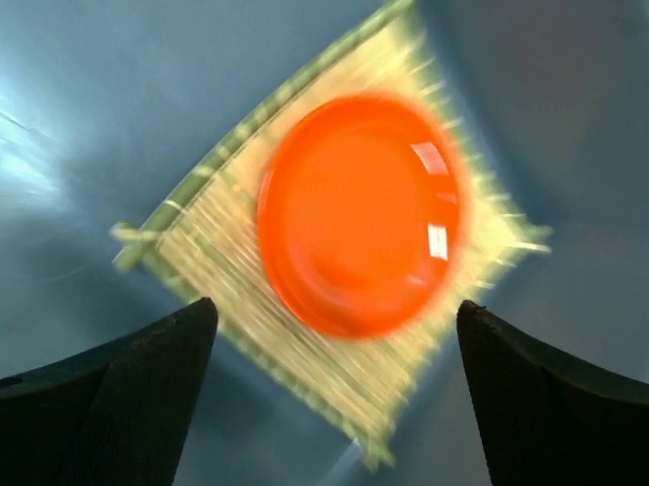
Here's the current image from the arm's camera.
<question>distance left right from fingers to the orange plate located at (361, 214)? (in cm)</question>
<answer>Right by 1.1cm.</answer>
<question>Forward distance along the gripper's pointing direction, fingertips to the orange plate? (in cm)</question>
<answer>11.2cm.</answer>
